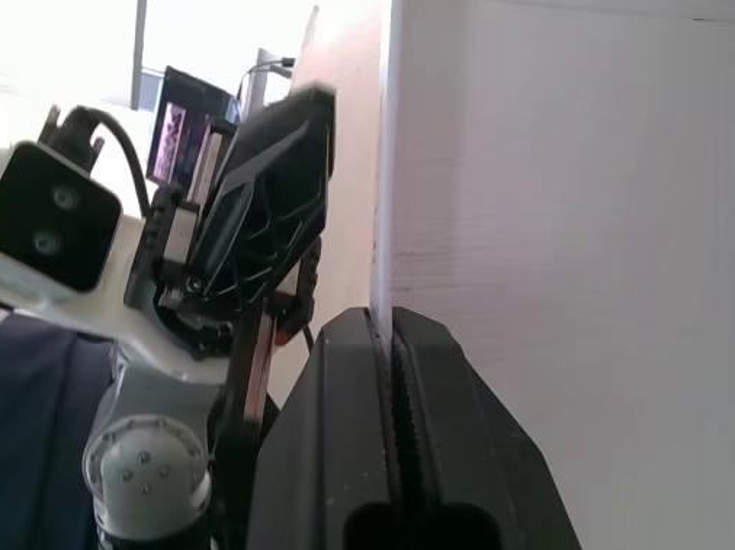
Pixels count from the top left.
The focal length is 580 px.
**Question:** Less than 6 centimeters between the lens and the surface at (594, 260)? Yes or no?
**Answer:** No

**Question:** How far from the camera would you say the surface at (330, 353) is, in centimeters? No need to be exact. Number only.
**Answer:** 8

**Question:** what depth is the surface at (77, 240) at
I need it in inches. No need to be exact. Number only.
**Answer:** 7

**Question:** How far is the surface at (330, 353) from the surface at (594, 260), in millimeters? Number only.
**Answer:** 76

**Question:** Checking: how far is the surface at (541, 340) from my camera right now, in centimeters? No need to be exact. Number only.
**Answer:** 12

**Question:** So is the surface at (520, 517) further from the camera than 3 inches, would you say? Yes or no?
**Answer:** No

